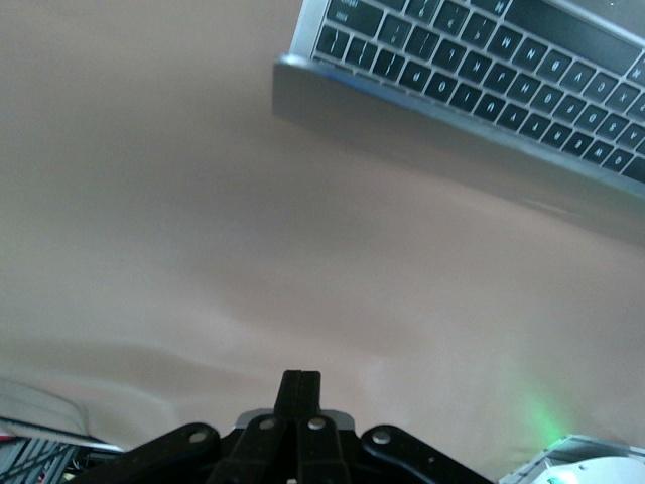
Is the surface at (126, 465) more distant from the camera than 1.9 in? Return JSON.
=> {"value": true}
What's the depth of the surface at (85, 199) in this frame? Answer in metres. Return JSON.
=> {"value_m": 0.309}
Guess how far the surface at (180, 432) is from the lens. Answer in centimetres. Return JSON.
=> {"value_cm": 11.1}
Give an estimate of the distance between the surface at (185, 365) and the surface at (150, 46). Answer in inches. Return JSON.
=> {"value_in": 13.1}
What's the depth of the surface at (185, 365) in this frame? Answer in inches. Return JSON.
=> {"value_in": 17.4}
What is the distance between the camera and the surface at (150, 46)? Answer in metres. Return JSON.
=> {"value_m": 0.242}
